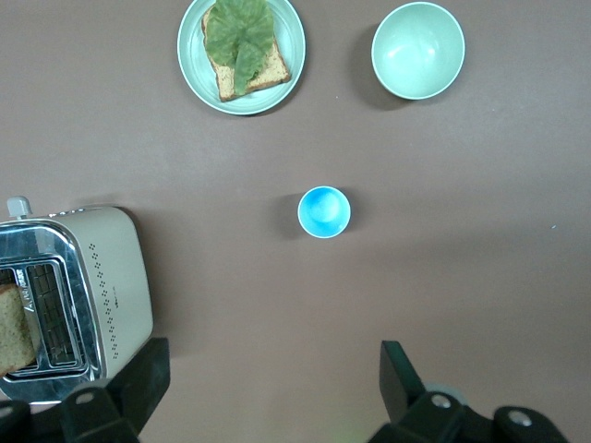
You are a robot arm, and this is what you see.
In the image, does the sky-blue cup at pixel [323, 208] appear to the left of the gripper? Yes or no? No
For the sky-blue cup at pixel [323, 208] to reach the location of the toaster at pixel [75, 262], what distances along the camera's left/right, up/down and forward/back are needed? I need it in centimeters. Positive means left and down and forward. +32.0, +7.5, -15.2
